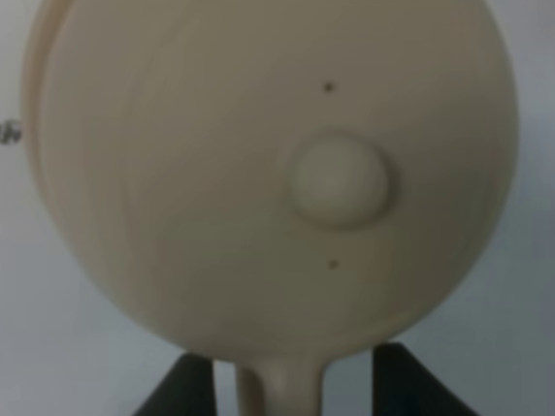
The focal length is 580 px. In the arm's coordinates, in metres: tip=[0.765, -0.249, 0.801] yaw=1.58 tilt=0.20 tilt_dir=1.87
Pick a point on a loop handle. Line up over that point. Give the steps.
Loop handle: at (278, 407)
Spot straight below the gripper: (284, 377)
Error right in the picture ~ -0.005 m
Error up in the picture ~ 0.008 m (measured in the arm's xy plane; from this camera angle, the point appears below the landing spot)
Picture right, in the arm's axes = (cos(yaw), sin(yaw)) = (cos(1.58), sin(1.58)) = (-0.009, 1.000)
Picture up, in the arm's axes = (-sin(yaw), cos(yaw)) = (-1.000, -0.009)
Move = error right * picture right + error up * picture up = -0.005 * (-0.009, 1.000) + 0.008 * (-1.000, -0.009) = (-0.008, -0.005) m
Target = tip + move = (0.765, -0.249) + (-0.008, -0.005) = (0.757, -0.254) m
Length of the move = sqrt((-0.008)**2 + (-0.005)**2) = 0.009 m
Lined up before the move (within 0.02 m)? 0.009 < 0.02, so yes
